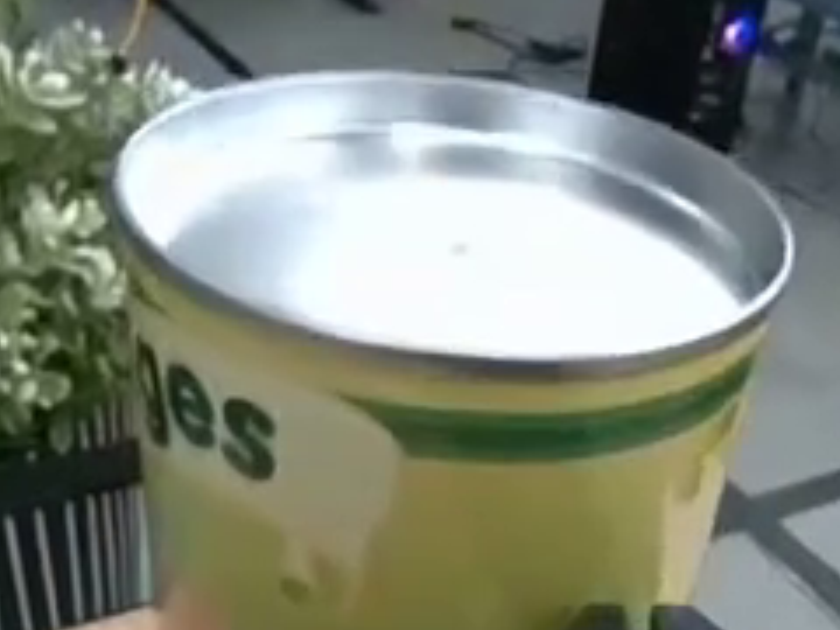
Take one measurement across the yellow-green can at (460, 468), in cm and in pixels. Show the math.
True size ≈ 6.3 cm
Endpoints: (143, 500), (732, 441)
Apparent size = √((732 − 143)² + (500 − 441)²) = 592 px
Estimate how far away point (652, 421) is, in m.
0.107
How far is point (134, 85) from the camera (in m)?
0.278
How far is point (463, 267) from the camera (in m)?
0.119
